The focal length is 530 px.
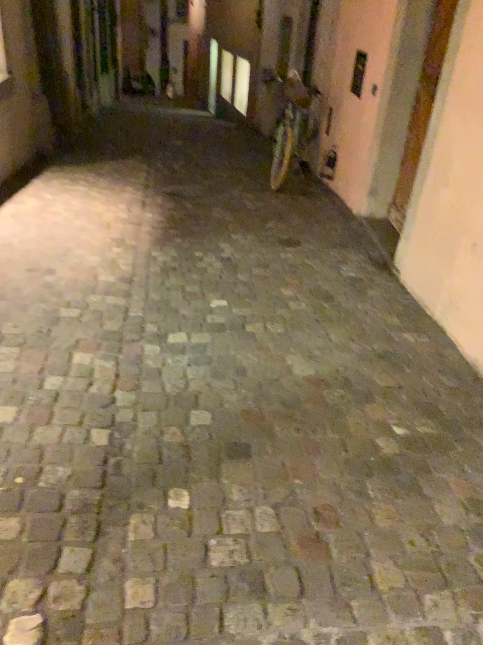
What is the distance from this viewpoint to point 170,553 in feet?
4.82

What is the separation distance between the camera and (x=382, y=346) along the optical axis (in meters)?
2.61

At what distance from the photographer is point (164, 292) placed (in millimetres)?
3099

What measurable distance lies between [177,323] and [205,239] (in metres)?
1.36

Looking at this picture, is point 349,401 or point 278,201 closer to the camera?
point 349,401

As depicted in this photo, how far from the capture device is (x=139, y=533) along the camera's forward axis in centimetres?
153

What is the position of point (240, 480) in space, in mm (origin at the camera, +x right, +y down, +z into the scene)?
(-2, 512, 1738)

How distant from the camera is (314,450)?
1.88m

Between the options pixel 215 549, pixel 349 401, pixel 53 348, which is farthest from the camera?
pixel 53 348

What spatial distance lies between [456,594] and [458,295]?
1.68 m

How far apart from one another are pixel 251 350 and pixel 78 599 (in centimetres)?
139

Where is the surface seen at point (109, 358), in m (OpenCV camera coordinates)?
(-0.59, 0.16, 2.38)

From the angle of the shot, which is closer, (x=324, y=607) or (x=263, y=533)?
(x=324, y=607)

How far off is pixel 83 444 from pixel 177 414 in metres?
0.37

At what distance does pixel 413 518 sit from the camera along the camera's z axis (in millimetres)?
1627

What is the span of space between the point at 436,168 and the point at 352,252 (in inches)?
43.1

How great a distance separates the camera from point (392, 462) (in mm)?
1845

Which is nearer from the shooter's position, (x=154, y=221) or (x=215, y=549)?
(x=215, y=549)

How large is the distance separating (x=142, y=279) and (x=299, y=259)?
1.13 meters

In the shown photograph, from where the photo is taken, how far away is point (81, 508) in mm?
1588

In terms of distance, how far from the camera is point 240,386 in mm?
2233

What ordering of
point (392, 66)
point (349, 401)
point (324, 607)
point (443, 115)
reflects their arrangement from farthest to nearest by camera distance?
point (392, 66) > point (443, 115) > point (349, 401) > point (324, 607)

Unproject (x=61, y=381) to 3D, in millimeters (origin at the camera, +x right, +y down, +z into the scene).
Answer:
(-734, 239, 2169)
